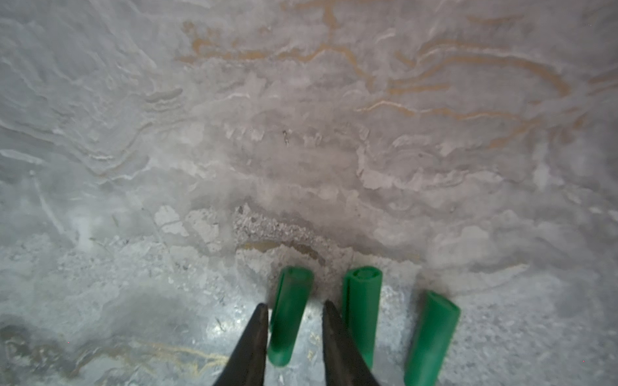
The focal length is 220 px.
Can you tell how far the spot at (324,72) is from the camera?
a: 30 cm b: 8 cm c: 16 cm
b: 8 cm
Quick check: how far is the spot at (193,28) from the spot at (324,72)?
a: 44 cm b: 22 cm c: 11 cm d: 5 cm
d: 5 cm
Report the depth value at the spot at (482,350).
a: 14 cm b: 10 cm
b: 10 cm
